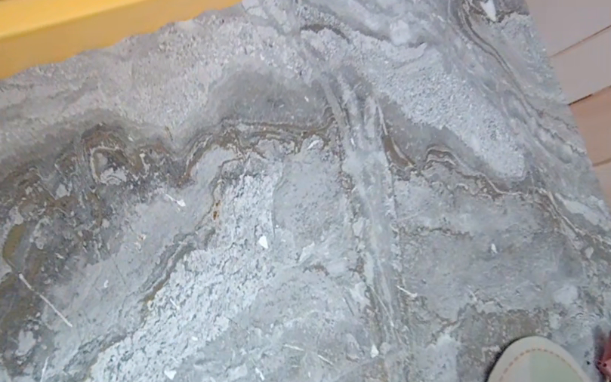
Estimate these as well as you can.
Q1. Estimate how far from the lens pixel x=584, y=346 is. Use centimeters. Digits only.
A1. 42.0

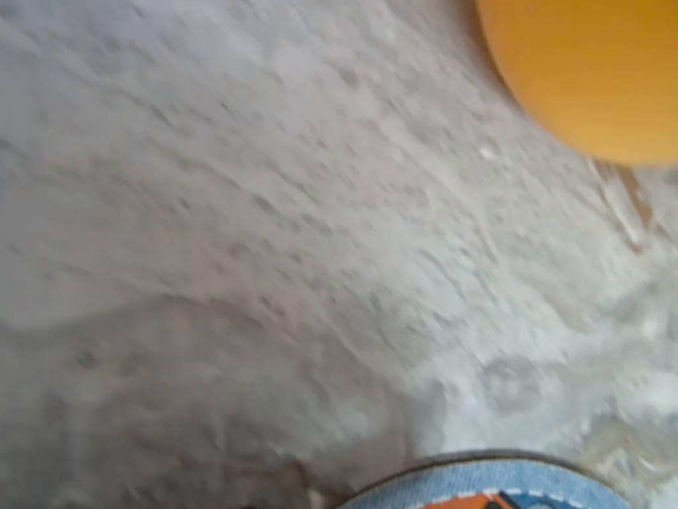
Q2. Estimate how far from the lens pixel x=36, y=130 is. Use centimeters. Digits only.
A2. 8.3

